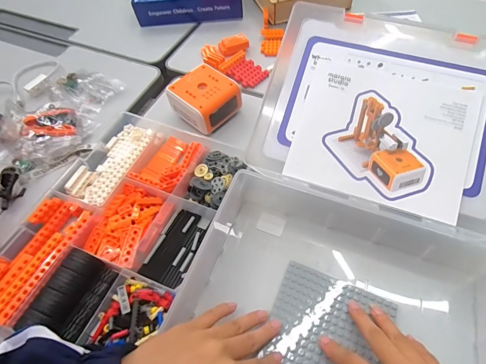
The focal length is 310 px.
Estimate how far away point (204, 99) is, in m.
0.486
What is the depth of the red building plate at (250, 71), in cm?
58.6
